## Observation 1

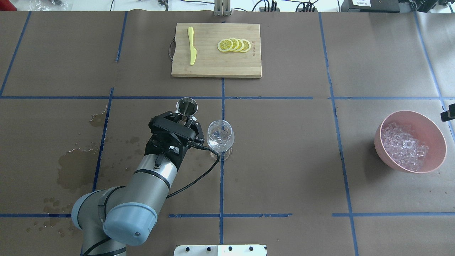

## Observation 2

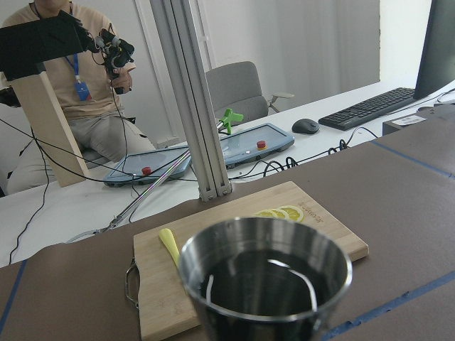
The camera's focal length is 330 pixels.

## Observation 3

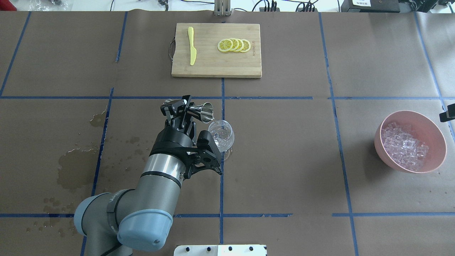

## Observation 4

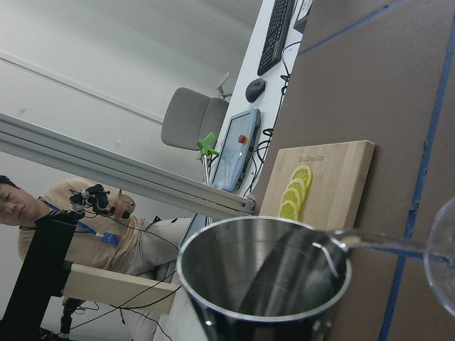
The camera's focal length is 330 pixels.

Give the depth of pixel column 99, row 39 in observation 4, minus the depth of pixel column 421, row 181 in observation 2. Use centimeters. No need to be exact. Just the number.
186
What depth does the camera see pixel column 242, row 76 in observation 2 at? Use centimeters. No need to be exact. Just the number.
223
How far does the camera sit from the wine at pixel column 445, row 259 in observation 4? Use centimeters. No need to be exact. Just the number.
15
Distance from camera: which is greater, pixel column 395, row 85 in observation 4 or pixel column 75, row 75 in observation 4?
pixel column 75, row 75 in observation 4
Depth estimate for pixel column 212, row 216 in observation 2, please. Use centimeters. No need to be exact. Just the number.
62
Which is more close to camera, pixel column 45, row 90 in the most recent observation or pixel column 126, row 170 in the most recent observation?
pixel column 126, row 170 in the most recent observation
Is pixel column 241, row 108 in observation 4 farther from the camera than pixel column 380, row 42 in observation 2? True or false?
false
